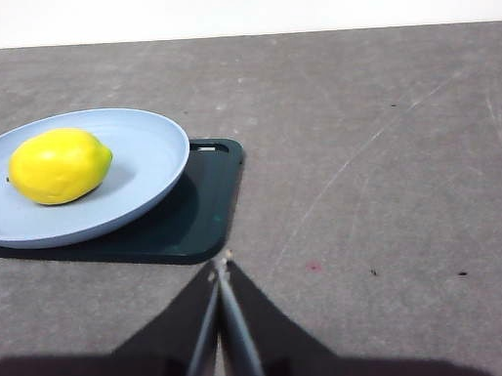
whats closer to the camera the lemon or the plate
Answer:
The lemon.
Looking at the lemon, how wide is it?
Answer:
0.07 metres.
